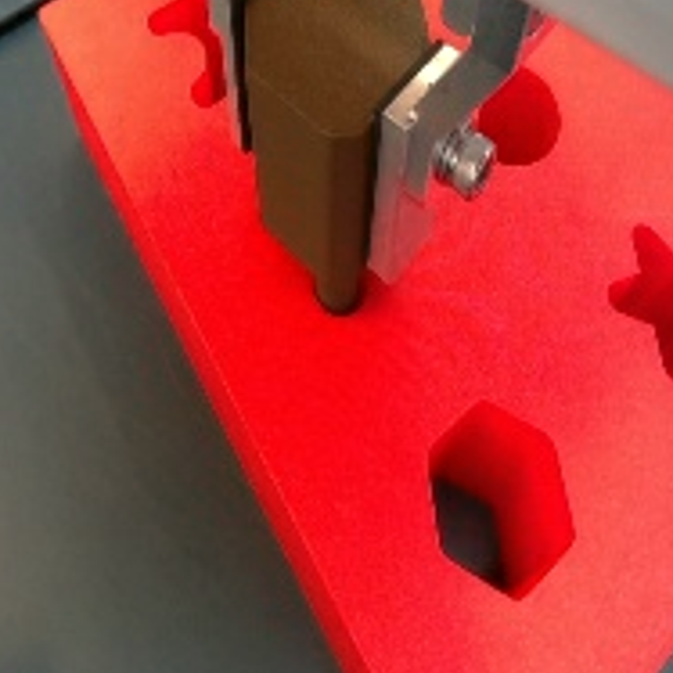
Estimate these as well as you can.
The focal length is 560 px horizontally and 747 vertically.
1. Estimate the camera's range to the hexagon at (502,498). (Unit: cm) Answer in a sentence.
The hexagon at (502,498) sits about 17.3 cm away.
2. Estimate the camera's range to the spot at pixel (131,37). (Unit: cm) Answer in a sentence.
The spot at pixel (131,37) sits about 18.3 cm away.
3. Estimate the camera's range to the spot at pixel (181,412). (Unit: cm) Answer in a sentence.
The spot at pixel (181,412) sits about 19.1 cm away.
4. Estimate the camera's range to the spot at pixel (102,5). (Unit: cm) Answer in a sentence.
The spot at pixel (102,5) sits about 18.8 cm away.
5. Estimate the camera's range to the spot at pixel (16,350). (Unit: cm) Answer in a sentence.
The spot at pixel (16,350) sits about 19.3 cm away.
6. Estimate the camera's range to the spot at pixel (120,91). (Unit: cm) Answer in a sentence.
The spot at pixel (120,91) sits about 17.5 cm away.
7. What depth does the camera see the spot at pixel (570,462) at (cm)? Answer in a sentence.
The spot at pixel (570,462) sits about 14.3 cm away.
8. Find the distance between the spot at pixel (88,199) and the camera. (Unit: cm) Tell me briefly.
Looks like 21.7 cm.
